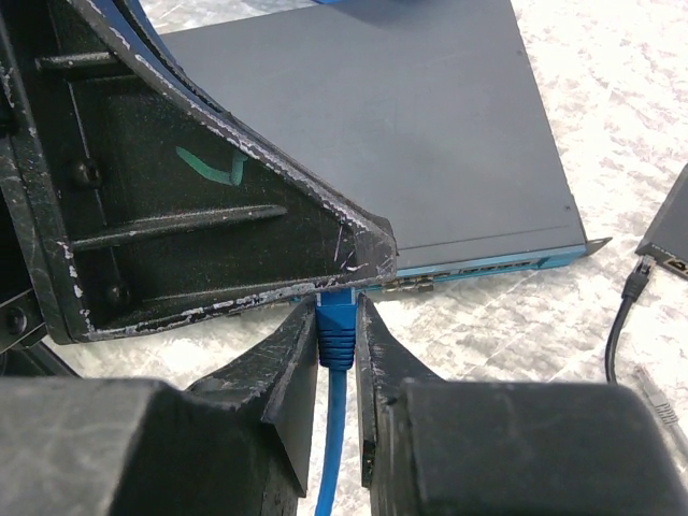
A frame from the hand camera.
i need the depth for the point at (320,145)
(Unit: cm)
36.8 centimeters.
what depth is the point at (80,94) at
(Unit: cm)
9.8 centimeters.
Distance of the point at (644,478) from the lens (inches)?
1.2 inches.
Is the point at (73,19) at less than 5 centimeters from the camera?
No.
